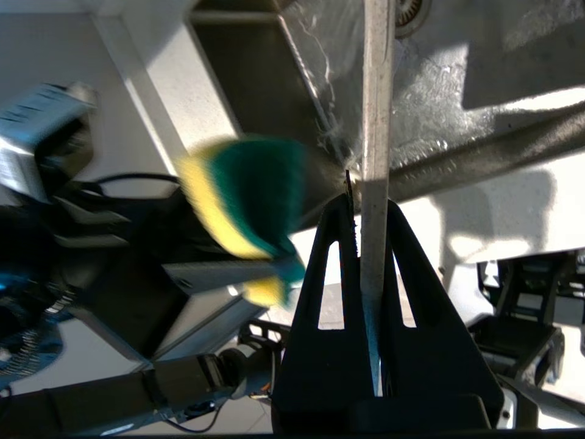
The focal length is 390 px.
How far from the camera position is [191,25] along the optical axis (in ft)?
2.336

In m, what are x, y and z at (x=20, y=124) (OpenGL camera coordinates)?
(-0.122, 0.043, -0.184)

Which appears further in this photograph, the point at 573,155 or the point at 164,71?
the point at 164,71

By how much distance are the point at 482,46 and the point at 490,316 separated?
0.653 m

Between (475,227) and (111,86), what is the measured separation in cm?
76.4

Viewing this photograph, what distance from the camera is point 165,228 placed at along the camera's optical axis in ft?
0.751

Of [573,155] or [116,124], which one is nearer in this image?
[573,155]

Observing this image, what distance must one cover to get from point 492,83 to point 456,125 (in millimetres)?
85

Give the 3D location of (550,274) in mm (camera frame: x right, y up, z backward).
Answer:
(715, -151, -1016)

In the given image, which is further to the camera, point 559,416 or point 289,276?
point 559,416

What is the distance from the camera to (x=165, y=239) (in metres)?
0.228

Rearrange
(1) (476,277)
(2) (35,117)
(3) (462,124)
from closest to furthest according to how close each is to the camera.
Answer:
(2) (35,117), (3) (462,124), (1) (476,277)

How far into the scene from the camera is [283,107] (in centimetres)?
84.8

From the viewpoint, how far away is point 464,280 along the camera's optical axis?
1262mm

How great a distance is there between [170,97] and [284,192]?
2.377 feet

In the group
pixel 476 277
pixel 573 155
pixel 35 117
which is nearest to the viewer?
pixel 35 117

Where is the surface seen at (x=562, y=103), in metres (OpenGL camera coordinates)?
(0.392, 0.169, -0.530)

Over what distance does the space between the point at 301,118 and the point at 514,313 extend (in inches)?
29.91

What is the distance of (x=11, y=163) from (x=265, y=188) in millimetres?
117

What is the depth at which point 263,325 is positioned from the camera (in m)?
0.794

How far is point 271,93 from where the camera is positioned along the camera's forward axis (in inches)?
32.68

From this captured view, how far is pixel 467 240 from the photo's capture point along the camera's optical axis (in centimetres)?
47.2

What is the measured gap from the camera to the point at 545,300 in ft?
3.123
